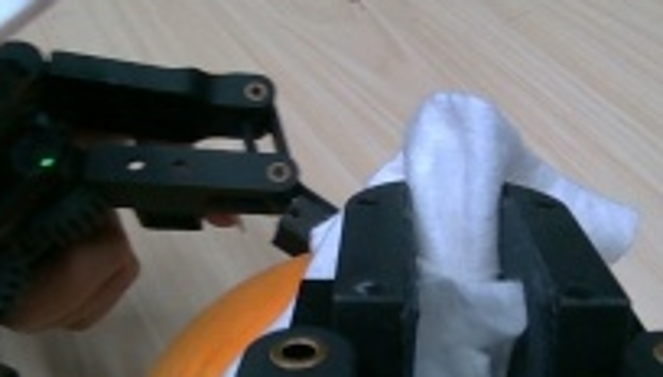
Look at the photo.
depth from camera for the spot at pixel <17, 258>
0.167 m
Taking the spot at pixel <560, 313> as the closer one, how much farther is the spot at pixel <128, 24>?
0.352 m
How much distance separates the camera from the bunched white wipe near <456, 229>?
0.098 m
Give the depth of the spot at pixel <372, 316> relative to the camera.
0.071 m
The spot at pixel <323, 112>: more than 0.6 m from the lens or not? (yes/no)
No
What's the distance between the bunched white wipe near <456, 229> and the spot at pixel <128, 24>?
0.366 m
The spot at pixel <658, 186> or the spot at pixel <544, 316>, which one's closer?
The spot at pixel <544, 316>
